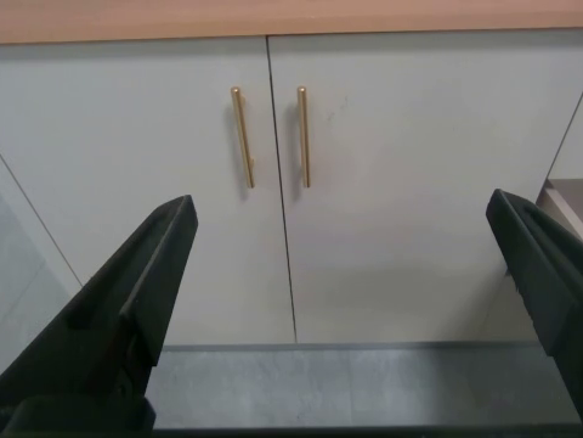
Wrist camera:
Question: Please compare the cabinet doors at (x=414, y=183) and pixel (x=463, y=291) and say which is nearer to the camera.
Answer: cabinet doors at (x=414, y=183)

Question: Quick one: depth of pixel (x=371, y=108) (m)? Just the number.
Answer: 0.503

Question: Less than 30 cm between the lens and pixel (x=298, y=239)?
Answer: nope

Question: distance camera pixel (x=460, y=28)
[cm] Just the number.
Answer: 42.6

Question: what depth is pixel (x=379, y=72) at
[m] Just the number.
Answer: 0.471

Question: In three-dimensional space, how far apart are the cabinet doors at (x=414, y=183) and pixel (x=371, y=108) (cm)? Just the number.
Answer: 13.9

